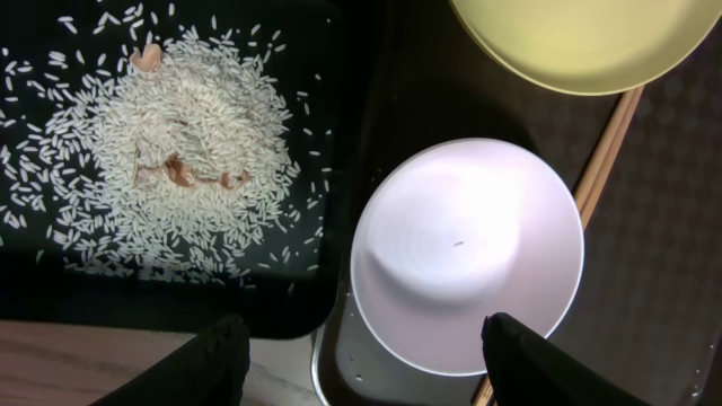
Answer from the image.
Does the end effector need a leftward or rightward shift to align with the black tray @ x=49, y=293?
Hmm, left.
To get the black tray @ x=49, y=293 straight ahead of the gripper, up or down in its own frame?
In the gripper's own frame, pointing straight at the black tray @ x=49, y=293 requires the gripper to move down.
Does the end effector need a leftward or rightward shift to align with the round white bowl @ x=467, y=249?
Hmm, right.
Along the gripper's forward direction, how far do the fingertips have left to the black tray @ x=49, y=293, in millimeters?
Estimated 75 mm.
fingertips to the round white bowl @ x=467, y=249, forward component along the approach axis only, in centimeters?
11.9 cm or so.
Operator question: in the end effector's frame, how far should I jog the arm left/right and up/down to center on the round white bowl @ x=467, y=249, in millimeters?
You'd move 64 mm to the right and 52 mm down.
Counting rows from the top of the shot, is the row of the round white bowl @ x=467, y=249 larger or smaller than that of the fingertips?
The row number is smaller for the round white bowl @ x=467, y=249.
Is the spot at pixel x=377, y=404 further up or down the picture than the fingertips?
The spot at pixel x=377, y=404 is further down in the picture.
